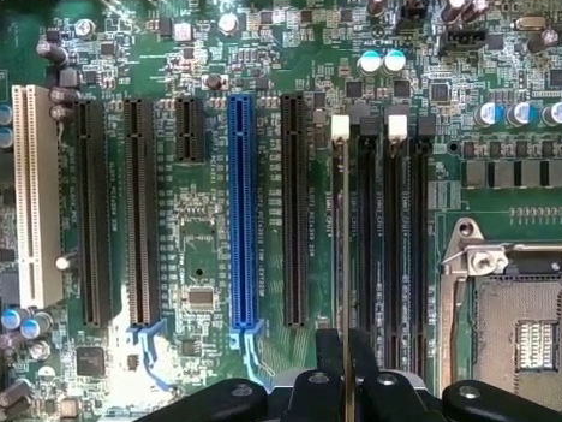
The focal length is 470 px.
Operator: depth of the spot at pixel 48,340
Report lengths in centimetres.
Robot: 20.5
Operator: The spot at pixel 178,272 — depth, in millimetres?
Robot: 198
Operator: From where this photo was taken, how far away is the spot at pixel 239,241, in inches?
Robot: 7.3
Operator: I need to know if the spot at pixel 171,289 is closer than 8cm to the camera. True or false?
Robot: false
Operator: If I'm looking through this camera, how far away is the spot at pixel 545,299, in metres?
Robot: 0.182
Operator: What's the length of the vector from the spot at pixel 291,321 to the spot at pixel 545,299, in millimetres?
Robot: 101
